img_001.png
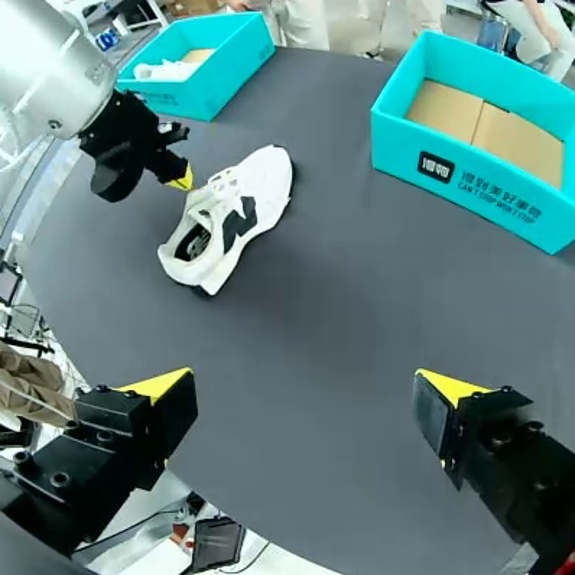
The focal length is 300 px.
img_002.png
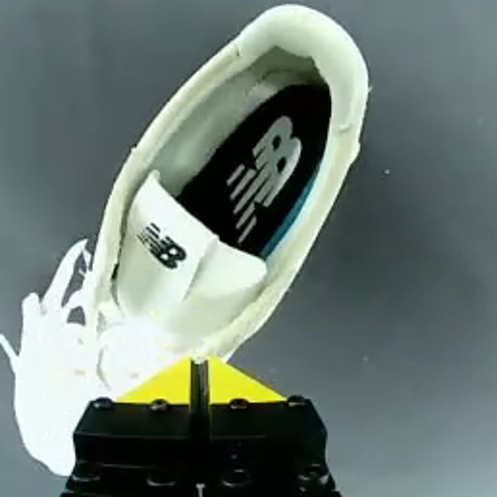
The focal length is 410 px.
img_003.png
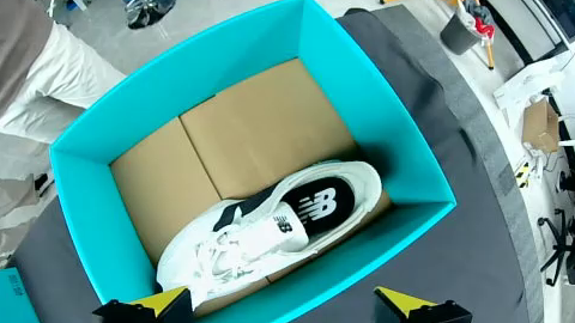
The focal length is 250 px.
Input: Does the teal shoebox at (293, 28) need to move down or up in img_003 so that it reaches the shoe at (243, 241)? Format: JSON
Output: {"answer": "down"}
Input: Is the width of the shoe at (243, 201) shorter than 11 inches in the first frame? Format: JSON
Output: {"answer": true}
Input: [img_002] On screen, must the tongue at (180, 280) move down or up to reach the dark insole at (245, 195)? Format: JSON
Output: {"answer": "up"}
